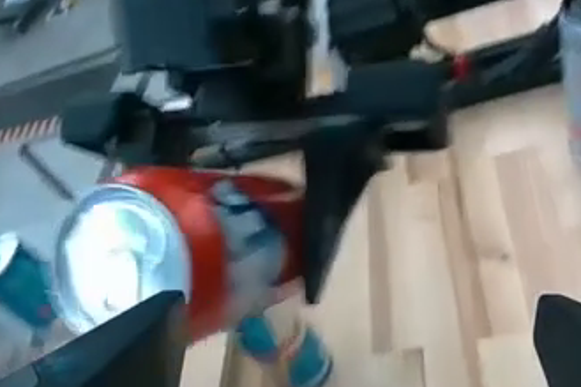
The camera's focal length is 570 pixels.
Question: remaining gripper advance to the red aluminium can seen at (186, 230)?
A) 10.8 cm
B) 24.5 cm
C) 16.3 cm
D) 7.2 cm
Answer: D

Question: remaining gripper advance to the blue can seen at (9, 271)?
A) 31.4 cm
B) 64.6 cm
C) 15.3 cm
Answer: A

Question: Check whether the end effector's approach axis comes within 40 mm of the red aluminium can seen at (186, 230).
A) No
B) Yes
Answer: A

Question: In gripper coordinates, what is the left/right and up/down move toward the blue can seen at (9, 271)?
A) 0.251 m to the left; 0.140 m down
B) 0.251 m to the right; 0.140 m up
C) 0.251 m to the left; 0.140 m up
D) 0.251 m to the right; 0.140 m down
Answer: A

